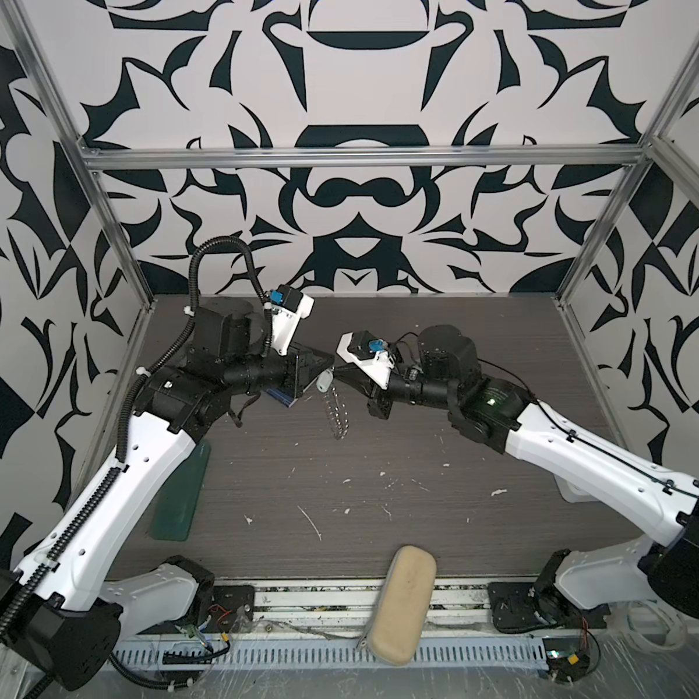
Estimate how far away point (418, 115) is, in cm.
89.3
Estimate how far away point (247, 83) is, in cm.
84.8
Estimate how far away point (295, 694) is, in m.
0.68
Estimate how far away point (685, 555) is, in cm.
40.9
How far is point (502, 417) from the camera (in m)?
0.53
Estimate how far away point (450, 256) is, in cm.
117.6
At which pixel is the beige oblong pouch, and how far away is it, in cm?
(403, 615), 72.4 cm
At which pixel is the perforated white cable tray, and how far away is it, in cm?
(180, 653), 74.0 cm
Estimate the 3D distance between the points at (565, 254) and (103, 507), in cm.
118.3
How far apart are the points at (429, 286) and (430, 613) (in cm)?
81.2
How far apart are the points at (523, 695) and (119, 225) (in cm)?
123.4
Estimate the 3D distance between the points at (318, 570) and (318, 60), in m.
0.94
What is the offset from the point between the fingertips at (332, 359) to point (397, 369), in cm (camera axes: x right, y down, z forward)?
9.3, 1.2, -5.4
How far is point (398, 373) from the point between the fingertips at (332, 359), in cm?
11.2
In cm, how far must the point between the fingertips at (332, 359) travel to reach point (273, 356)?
11.8
